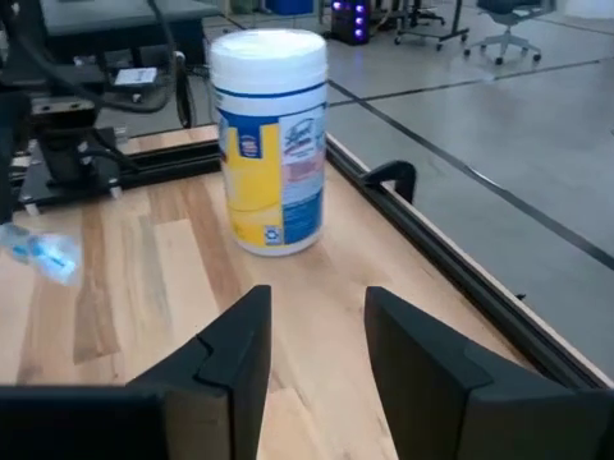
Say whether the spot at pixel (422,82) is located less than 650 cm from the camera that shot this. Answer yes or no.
yes
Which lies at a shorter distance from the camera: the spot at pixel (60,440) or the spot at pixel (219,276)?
the spot at pixel (60,440)
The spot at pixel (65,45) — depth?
~94.3 cm
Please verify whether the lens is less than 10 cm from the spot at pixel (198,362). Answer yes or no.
yes
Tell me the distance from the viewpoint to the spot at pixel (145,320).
~37.7 cm
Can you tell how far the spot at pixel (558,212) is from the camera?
~203.8 cm
